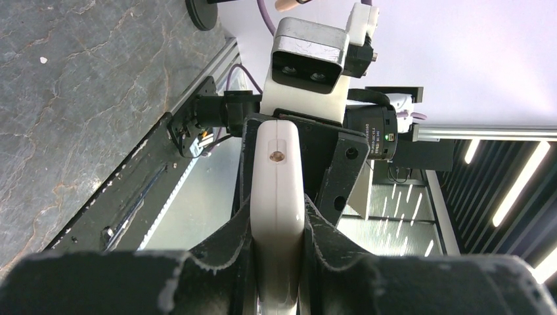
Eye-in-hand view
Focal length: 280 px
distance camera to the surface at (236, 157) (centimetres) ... 82
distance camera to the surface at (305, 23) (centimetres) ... 16
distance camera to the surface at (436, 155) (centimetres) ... 100
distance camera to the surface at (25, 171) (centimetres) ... 27
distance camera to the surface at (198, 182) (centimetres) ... 60
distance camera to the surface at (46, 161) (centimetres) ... 29
